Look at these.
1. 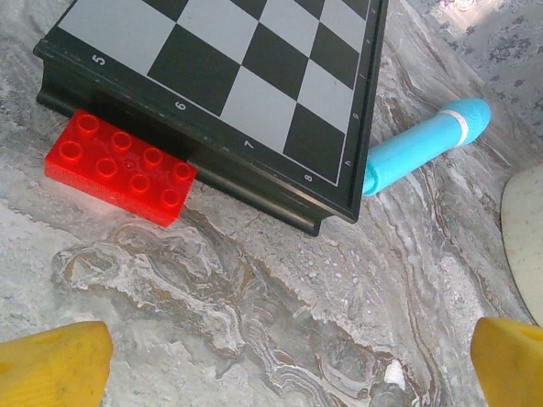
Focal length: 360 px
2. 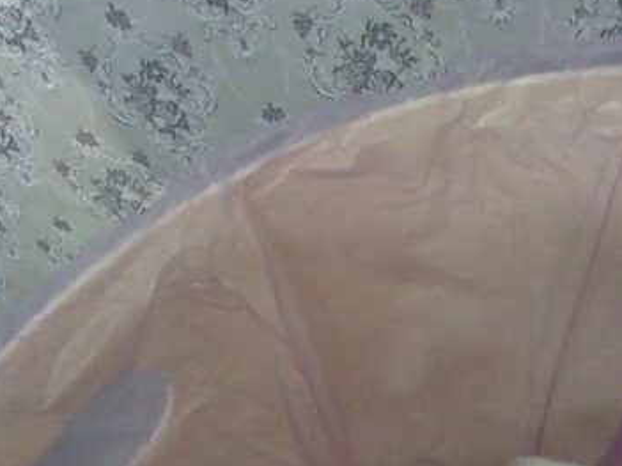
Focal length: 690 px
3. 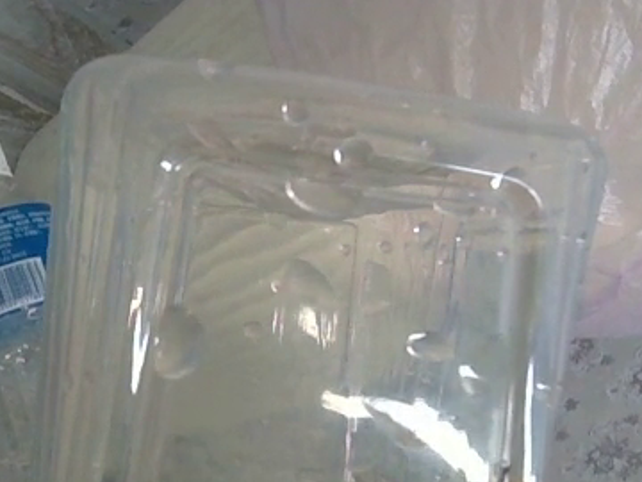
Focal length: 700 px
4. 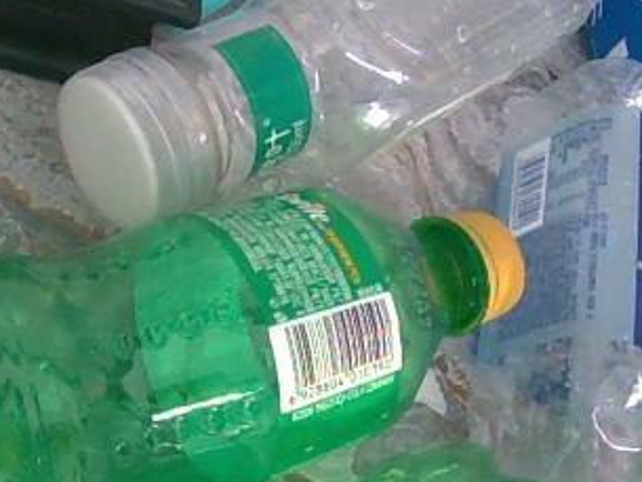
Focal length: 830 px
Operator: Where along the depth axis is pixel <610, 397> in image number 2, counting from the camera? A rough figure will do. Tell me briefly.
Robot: 24 cm from the camera.
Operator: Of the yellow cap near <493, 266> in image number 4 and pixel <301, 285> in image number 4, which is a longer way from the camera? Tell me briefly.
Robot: the yellow cap near <493, 266> in image number 4
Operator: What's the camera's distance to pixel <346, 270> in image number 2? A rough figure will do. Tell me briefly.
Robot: About 20 cm from the camera.
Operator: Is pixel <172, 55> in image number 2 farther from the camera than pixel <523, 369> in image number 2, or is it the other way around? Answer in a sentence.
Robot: It would be pixel <172, 55> in image number 2.
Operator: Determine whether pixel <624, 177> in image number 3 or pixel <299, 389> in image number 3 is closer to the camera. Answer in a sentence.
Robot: Pixel <299, 389> in image number 3 is in front.
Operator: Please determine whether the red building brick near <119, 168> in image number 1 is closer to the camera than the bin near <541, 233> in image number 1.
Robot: yes
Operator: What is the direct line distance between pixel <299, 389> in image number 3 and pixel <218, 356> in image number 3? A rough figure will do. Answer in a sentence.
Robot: I get 1 cm.
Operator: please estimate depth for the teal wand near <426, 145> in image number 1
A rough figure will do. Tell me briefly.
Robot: 30 cm, roughly.
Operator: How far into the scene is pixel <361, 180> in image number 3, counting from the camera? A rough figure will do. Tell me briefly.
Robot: Maybe 7 cm.
